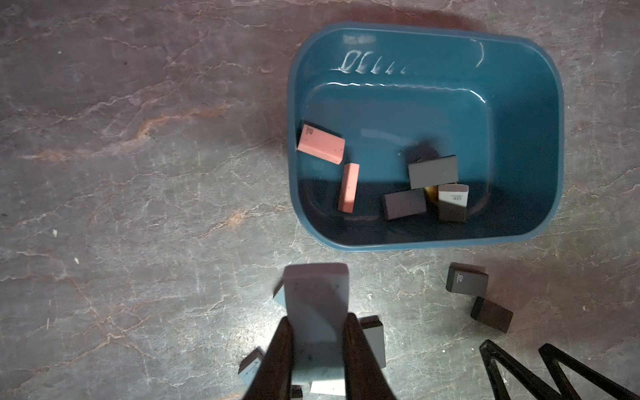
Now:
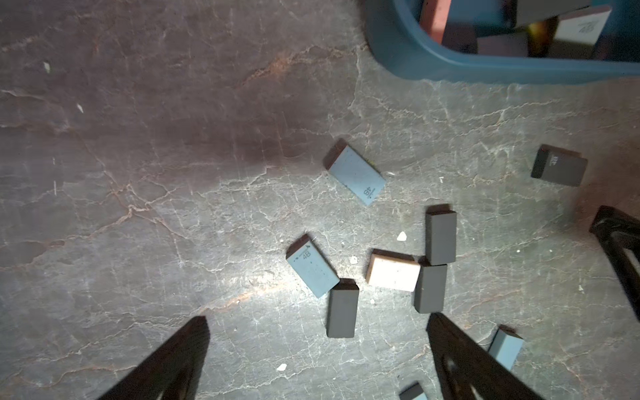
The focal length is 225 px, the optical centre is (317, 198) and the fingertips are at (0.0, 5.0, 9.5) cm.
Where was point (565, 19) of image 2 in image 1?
[441, 190]
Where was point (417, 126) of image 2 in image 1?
[346, 256]
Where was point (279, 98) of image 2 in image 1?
[234, 243]
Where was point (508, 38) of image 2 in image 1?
[408, 193]
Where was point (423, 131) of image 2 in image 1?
[351, 259]
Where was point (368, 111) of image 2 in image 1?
[306, 247]
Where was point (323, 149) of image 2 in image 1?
[270, 278]
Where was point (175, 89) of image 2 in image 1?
[152, 242]
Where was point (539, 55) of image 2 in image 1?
[434, 204]
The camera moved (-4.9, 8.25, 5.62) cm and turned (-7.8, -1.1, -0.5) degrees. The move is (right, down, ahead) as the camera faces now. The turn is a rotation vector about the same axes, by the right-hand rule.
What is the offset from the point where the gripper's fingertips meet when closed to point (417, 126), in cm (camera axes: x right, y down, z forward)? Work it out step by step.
In image 1: (346, 256)
Lens distortion: small, but non-square pixels can throw off triangulation
Depth ≈ 19.2 cm
Right of the camera ≈ 8.5 cm
Down from the camera ≈ -5.7 cm
Offset = (right, down, depth) - fingertips = (8.5, -5.7, 19.2) - (0.0, 5.0, 9.5) = (8.5, -10.7, 9.7) cm
Would closing now pinch that exact spot? no
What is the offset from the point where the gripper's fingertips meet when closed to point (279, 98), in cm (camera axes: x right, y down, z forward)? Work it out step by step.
In image 1: (234, 243)
Lens distortion: small, but non-square pixels can throw off triangulation
Depth ≈ 17.4 cm
Right of the camera ≈ -3.0 cm
Down from the camera ≈ -7.2 cm
Offset = (right, down, depth) - fingertips = (-3.0, -7.2, 17.4) - (0.0, 5.0, 9.5) = (-3.0, -12.2, 7.9) cm
Would closing now pinch that exact spot? no
